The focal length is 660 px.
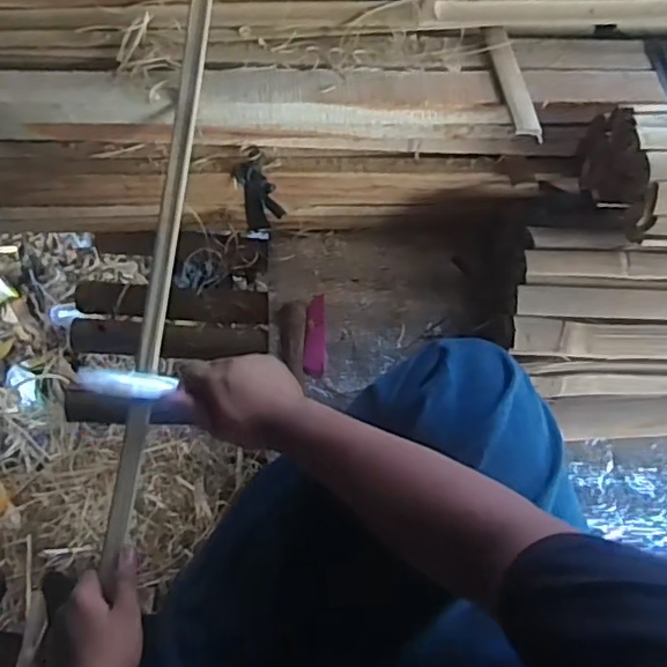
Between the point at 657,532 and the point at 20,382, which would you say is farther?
the point at 20,382

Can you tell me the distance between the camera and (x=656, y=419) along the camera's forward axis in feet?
2.304

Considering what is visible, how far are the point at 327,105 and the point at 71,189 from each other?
0.957ft

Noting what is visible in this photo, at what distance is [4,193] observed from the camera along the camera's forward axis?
718 millimetres

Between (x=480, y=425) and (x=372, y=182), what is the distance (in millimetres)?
318

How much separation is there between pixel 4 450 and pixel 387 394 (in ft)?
2.626

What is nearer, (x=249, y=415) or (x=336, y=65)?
(x=249, y=415)

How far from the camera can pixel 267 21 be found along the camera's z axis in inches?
27.71

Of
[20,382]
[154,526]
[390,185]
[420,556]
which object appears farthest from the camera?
[20,382]

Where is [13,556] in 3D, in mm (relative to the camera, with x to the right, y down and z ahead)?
(-496, 346, 1001)

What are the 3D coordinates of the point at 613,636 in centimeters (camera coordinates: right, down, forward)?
(13.1, 14.2, 31.0)

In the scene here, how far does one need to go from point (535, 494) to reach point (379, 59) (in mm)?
467

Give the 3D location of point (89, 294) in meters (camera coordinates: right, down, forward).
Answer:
(-0.295, -0.047, 0.784)

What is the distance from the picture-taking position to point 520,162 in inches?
30.23

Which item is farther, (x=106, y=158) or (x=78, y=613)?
(x=106, y=158)

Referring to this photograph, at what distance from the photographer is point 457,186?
2.478 ft

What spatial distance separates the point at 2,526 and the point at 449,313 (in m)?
0.770

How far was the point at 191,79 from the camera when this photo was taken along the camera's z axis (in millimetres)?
650

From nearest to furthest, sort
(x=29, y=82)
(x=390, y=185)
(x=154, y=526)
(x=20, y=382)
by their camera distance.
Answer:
(x=29, y=82) < (x=390, y=185) < (x=154, y=526) < (x=20, y=382)

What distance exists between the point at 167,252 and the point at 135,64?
20.0cm

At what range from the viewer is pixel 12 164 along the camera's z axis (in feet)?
2.299

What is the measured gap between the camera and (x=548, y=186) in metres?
0.769

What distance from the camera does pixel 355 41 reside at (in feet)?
2.309
